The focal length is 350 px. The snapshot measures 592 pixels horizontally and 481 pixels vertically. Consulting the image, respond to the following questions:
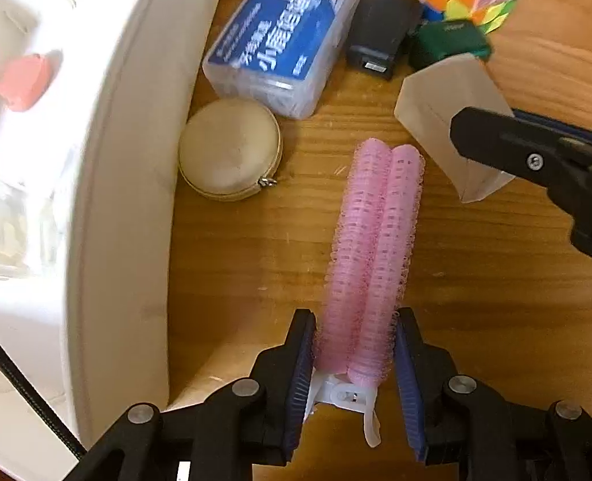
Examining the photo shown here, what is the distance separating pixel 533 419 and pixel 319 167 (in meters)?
0.147

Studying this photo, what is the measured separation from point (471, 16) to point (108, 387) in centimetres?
24.2

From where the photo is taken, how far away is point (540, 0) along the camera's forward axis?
0.186m

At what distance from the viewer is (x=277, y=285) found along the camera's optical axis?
0.169 meters

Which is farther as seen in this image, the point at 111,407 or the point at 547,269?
the point at 547,269

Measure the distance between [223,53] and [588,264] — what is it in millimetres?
236

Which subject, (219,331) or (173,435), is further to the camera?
(219,331)

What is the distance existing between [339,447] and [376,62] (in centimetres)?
20.0

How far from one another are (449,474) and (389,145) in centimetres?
18.2

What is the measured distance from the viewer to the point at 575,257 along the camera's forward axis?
0.157 m

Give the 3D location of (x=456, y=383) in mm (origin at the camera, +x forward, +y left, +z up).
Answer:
(74, -38, -35)

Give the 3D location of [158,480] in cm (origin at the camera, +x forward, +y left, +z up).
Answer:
(5.9, 3.2, -5.1)

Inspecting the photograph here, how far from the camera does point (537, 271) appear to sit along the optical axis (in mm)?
158

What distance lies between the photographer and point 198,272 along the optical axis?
173 mm

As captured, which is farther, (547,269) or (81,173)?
(547,269)

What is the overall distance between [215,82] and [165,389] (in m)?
0.156

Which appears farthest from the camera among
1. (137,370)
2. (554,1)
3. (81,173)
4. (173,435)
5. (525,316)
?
(554,1)

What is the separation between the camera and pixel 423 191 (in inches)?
6.69

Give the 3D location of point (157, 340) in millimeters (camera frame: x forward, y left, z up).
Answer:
(153, 66, -47)

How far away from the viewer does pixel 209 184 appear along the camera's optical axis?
0.542 ft

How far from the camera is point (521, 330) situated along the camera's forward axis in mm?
154

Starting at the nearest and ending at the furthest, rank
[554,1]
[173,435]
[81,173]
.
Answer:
[173,435] → [81,173] → [554,1]

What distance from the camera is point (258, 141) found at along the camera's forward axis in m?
0.165
